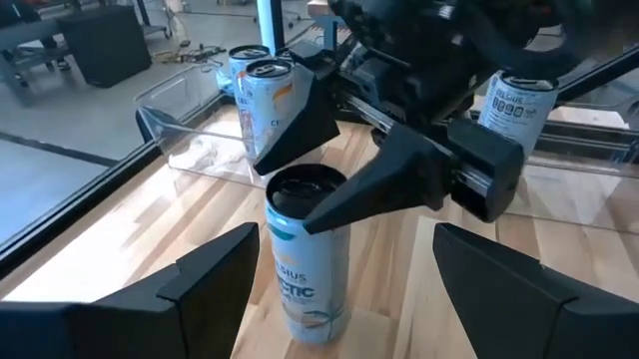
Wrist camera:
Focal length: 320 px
Verify: point (409, 241) has smaller depth from the camera than point (330, 256).
No.
Estimate depth: point (194, 195). (in millimetres) Reply in plain English.
In camera coordinates, point (194, 195) has a depth of 441 mm.
Please tell me the depth of point (536, 226) as seen from the camera. (in millimetres) Reply in plain English.
The z-distance from the camera to point (536, 226) is 381 mm.
Say which is more distant from the camera: point (352, 91) or point (598, 228). Reply in plain English.
Checking point (352, 91) against point (598, 228), the farther from the camera turns out to be point (598, 228).
Give the depth of point (125, 118) relative to the camera. (in millimetres) Reply in plain English.
Point (125, 118) has a depth from the camera of 2485 mm.
